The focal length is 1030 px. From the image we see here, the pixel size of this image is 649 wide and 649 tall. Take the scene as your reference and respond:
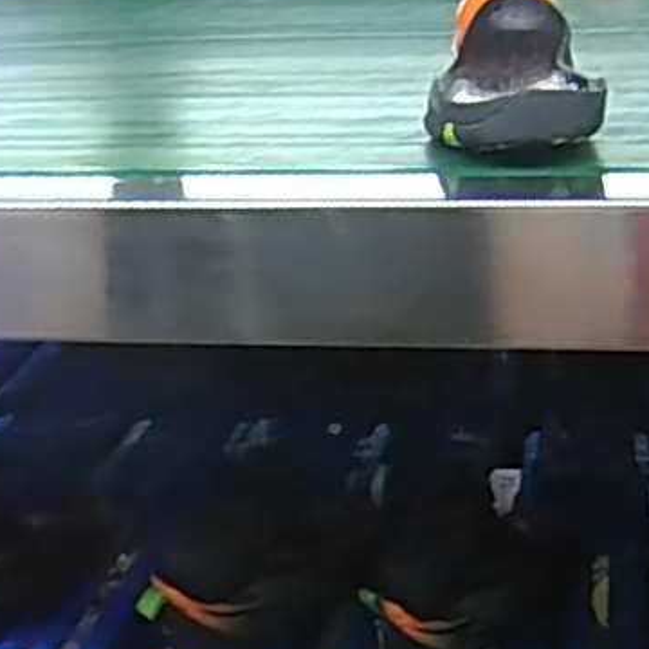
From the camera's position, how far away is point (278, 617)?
0.782 m

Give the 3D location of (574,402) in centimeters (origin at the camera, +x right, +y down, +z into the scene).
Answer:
(26.3, 8.2, 105.8)

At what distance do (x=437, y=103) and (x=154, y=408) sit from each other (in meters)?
0.870

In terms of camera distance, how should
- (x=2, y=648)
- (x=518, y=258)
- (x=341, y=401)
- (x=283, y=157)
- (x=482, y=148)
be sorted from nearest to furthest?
1. (x=482, y=148)
2. (x=283, y=157)
3. (x=2, y=648)
4. (x=518, y=258)
5. (x=341, y=401)

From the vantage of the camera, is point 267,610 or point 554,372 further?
point 554,372

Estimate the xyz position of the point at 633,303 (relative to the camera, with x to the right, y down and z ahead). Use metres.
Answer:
(0.285, -0.020, 0.922)

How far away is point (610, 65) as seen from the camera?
71.2cm

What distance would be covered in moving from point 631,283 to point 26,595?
59.4 cm

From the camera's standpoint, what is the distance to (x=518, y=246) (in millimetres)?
976

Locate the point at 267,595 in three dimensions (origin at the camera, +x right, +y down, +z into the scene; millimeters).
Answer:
(-41, 204, 781)

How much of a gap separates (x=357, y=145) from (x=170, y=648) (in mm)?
430

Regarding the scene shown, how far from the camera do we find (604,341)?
3.127ft

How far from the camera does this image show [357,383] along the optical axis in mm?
1236

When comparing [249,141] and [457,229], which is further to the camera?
[457,229]

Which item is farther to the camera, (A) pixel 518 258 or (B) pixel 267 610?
(A) pixel 518 258

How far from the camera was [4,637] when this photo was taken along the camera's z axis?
882 millimetres

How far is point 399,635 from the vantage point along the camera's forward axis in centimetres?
72.6

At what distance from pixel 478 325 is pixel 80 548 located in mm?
426

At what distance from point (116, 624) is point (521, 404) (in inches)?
18.17

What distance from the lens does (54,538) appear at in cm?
93.7

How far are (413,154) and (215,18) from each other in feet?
1.508

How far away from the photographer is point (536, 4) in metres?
0.691

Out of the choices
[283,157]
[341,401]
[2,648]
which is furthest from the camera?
[341,401]
